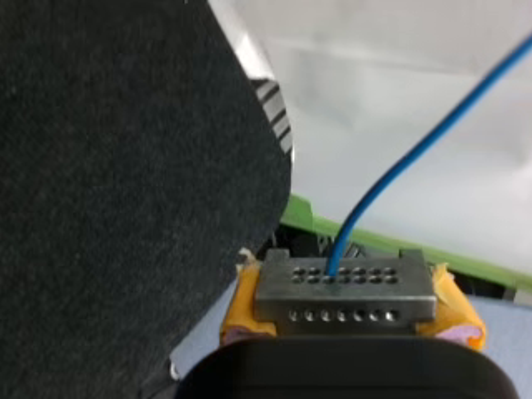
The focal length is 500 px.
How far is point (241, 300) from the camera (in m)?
0.12
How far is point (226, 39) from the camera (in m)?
0.46
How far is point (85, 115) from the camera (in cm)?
37.4
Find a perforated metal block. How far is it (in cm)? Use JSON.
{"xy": [369, 301], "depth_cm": 11.1}
